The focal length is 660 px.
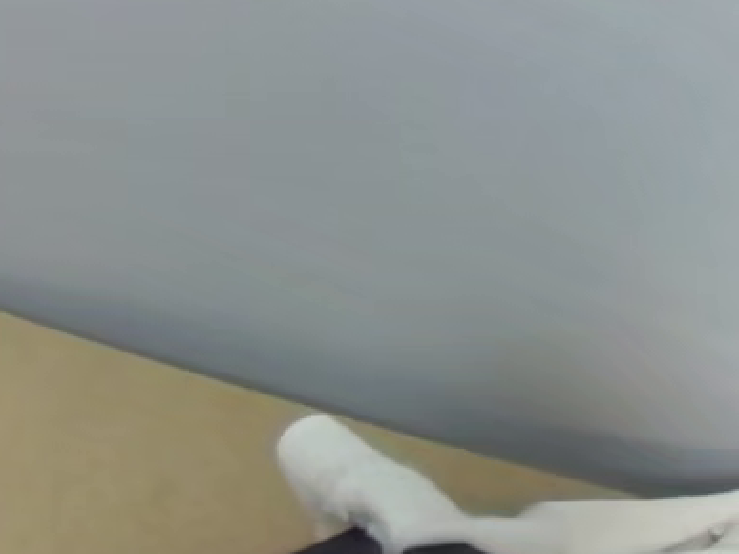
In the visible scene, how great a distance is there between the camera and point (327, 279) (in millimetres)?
309

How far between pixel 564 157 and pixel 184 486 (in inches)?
8.65

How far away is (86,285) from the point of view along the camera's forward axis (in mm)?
315

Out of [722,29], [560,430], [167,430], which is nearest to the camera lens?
[722,29]

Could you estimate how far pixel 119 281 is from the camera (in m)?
0.313

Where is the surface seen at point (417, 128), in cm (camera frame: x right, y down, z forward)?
(1.8, -5.9, 25.5)

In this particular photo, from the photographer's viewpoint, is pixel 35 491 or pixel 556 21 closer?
pixel 556 21

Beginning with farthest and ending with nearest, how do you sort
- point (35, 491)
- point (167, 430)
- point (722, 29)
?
point (167, 430)
point (35, 491)
point (722, 29)

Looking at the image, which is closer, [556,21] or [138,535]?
[556,21]

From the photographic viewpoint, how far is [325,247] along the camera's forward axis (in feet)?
0.977

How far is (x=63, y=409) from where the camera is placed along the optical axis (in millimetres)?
287

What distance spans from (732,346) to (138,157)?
0.317 m

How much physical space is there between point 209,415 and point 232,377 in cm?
4.6

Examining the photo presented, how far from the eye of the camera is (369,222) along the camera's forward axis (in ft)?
0.941

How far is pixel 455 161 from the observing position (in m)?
0.265

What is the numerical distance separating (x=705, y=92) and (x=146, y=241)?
0.824 feet

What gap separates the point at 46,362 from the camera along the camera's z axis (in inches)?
11.81

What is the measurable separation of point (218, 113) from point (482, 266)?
13.5 cm

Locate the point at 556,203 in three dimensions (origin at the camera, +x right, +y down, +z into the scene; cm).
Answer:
(8.0, -3.3, 27.5)

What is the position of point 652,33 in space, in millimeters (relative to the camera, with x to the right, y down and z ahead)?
(103, -93, 218)

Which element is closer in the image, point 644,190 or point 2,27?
point 2,27

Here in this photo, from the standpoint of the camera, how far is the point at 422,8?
221mm

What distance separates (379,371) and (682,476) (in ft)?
0.789
